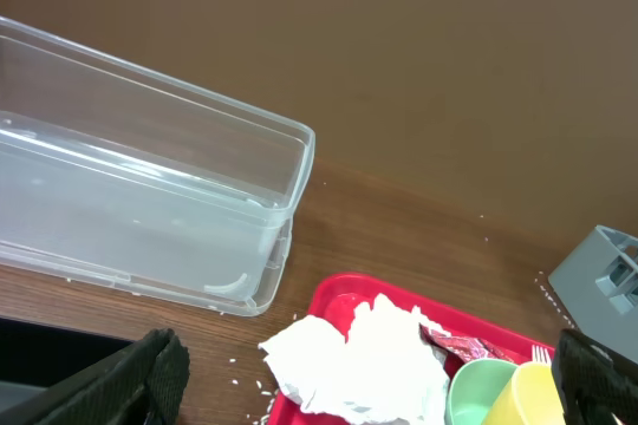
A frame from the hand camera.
Operator: in gripper frame, up/down to the yellow cup (mm)? No need to be exact.
Robot: down 134
